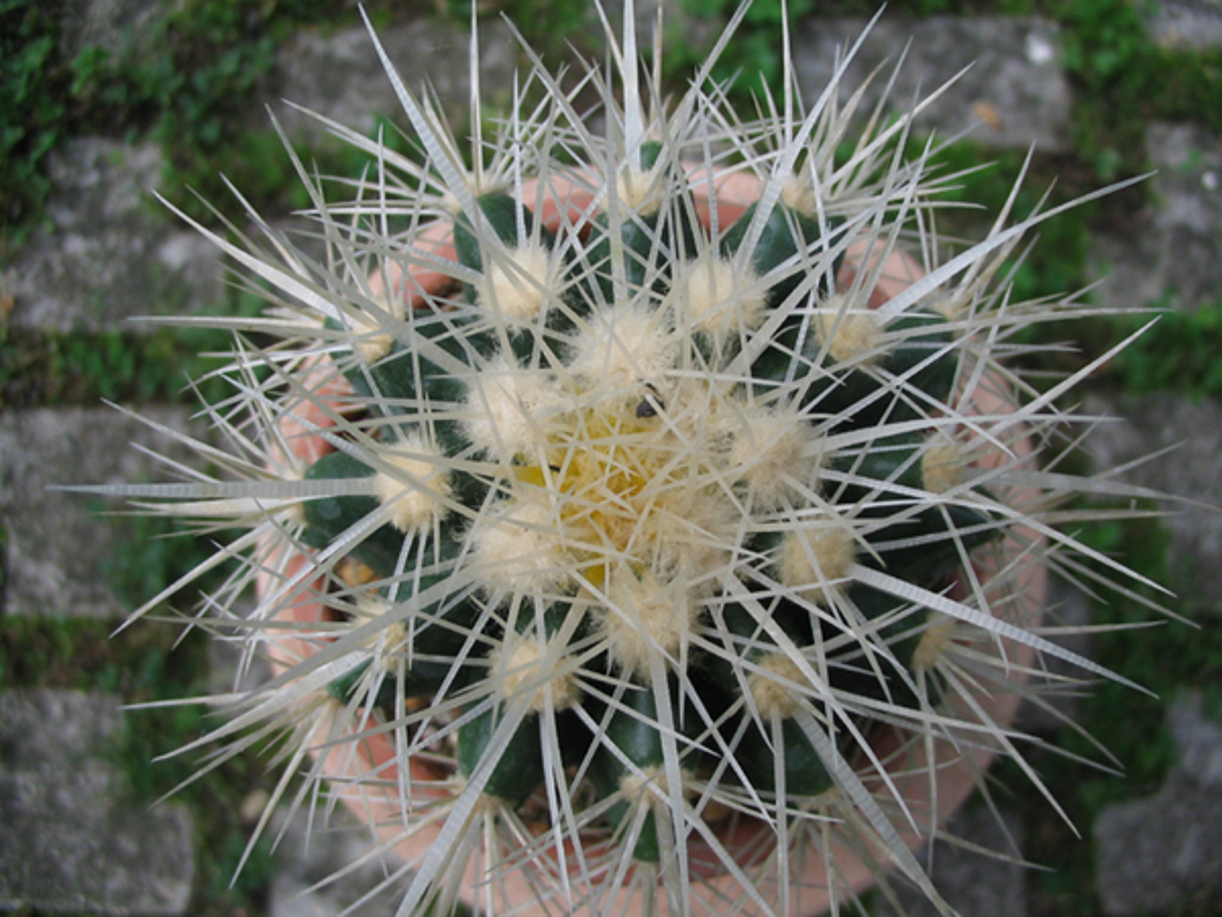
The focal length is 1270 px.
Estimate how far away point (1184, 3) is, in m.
0.379
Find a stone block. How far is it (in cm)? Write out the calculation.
Location: (941, 51)
Endpoints: (795, 43), (1070, 96)
Span in the image = sqrt((1070 - 795)**2 + (96 - 43)**2) = 280 px
Actual span ~ 8.3 cm
Distance from the camera = focal length * actual span / span in the image = 1270 * 8.3 / 280 = 37.6 cm
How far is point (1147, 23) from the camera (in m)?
0.378
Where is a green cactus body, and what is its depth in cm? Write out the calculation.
Location: (636, 475)
Endpoints: (502, 194), (825, 787)
Span in the image = sqrt((825 - 502)**2 + (787 - 194)**2) = 675 px
Actual span ~ 10.9 cm
Distance from the camera = focal length * actual span / span in the image = 1270 * 10.9 / 675 = 20.5 cm
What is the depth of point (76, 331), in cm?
37.7
